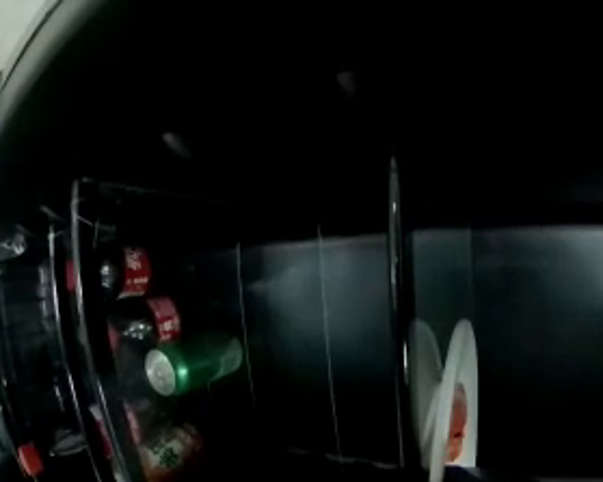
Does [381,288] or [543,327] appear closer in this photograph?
[543,327]

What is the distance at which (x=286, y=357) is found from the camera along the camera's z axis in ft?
1.267

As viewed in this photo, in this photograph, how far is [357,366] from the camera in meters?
0.330

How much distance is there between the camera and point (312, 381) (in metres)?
0.365

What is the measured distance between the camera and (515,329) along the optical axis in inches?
9.27

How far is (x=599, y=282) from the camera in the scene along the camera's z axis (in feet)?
0.640

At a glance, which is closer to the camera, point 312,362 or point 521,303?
point 521,303

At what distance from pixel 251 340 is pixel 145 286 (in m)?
0.141

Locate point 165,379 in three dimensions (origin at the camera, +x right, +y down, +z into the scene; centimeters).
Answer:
(-16.8, 15.2, 38.1)

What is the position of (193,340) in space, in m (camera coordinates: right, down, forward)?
(-0.136, 0.115, 0.409)

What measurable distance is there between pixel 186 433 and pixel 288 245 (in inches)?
11.04

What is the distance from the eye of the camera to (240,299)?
42.5 centimetres

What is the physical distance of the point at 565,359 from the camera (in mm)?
207

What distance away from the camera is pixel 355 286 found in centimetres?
33.3

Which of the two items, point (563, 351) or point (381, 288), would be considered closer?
point (563, 351)

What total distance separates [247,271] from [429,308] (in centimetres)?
22.9

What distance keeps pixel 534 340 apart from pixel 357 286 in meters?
0.183

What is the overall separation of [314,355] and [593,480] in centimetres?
33.5

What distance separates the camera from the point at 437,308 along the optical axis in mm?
276

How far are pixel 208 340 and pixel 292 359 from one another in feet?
0.368

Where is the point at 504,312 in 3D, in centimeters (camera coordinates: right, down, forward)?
(17.4, 5.9, 24.2)
